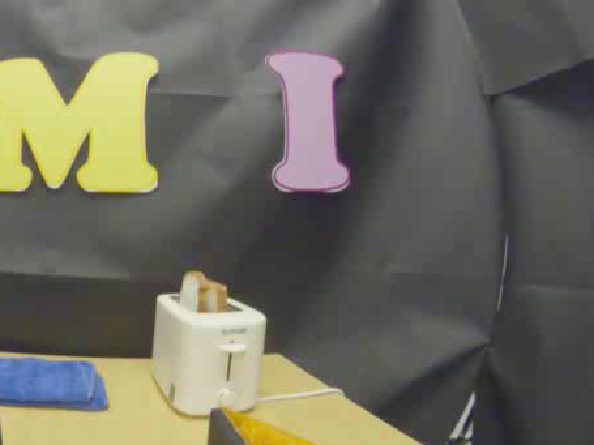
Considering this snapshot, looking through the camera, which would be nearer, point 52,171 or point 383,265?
point 52,171

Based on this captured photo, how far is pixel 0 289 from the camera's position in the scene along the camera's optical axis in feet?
2.21

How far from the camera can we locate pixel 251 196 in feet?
2.68

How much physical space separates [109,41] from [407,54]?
0.66 metres

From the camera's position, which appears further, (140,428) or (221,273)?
(221,273)

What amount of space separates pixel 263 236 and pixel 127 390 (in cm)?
40.6

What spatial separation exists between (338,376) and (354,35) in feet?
2.63

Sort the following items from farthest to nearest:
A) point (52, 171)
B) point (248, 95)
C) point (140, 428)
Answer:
point (248, 95), point (52, 171), point (140, 428)

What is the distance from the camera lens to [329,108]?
33.75 inches

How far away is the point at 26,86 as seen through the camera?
0.72m

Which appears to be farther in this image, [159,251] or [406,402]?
[406,402]

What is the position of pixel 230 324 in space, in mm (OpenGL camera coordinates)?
(-83, -151, -553)

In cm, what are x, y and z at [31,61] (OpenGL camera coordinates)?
(-50.7, 40.6, -72.3)

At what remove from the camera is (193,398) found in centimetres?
52.8

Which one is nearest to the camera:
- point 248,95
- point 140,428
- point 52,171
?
point 140,428

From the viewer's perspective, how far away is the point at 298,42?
2.822ft

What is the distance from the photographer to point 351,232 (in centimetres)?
86.8

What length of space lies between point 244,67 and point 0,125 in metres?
0.52

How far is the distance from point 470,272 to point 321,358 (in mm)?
394

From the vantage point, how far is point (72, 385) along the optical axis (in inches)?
21.39

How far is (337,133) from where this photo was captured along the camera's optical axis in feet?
2.83

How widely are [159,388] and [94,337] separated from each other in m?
0.20

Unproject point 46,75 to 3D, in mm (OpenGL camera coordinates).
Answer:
(-475, 364, -731)
